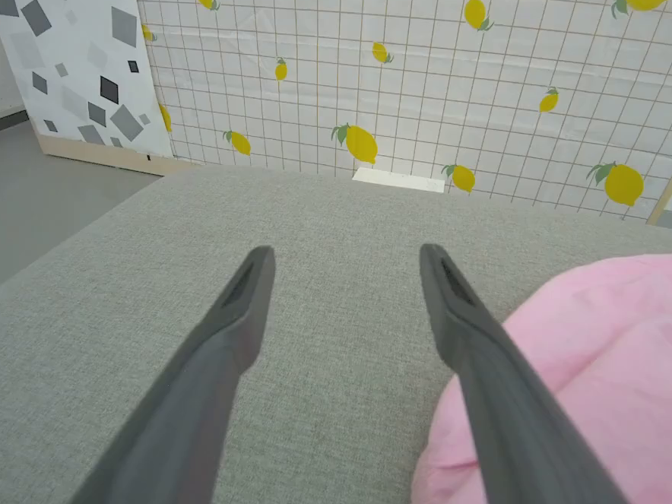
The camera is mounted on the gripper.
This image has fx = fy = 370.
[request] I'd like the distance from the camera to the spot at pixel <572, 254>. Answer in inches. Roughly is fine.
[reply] ~12 inches
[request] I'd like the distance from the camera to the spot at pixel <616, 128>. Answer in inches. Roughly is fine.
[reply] ~29 inches
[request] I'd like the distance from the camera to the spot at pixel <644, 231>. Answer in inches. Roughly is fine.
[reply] ~14 inches
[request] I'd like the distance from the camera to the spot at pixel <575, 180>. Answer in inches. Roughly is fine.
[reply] ~32 inches
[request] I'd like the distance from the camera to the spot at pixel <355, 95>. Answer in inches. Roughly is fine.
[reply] ~33 inches
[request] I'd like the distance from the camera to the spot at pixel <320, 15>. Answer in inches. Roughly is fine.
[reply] ~29 inches
